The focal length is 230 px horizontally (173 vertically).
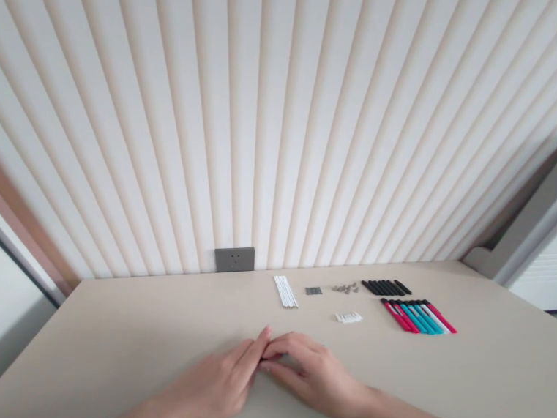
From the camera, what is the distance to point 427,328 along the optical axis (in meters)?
0.415

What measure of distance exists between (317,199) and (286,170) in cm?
25.1

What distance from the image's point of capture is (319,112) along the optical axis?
92.9 cm

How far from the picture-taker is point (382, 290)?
1.655 feet

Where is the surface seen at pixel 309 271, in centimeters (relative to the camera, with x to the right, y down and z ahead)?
(7.1, 19.8, 55.1)

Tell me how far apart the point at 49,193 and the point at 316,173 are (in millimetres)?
927

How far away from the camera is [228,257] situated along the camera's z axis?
1.631 ft

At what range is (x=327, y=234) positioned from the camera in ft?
4.272

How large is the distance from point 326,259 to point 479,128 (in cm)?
113.1

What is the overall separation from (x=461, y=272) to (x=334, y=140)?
72.5 centimetres

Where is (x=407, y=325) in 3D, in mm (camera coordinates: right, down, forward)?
(227, 274, 418)

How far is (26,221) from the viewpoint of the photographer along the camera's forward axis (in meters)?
0.365

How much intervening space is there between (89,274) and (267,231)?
33.20 inches

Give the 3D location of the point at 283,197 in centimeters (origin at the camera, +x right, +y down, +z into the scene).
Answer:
(1.8, -7.1, 113.8)

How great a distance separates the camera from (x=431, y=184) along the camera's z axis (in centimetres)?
50.1

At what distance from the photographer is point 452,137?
0.446 m

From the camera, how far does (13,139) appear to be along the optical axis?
0.298m

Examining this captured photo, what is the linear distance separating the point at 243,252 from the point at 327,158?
2.417 ft
